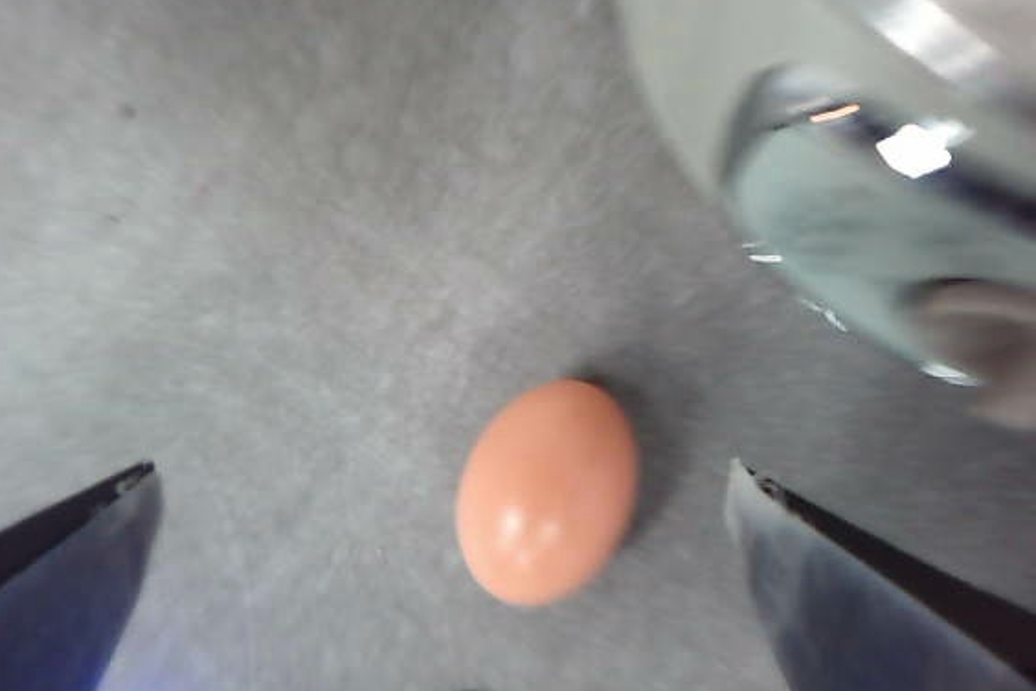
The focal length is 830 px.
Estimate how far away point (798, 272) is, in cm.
16.9
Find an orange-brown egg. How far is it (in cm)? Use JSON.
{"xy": [550, 493], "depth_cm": 20.4}
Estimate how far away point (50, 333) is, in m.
0.284
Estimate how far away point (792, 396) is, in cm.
22.8
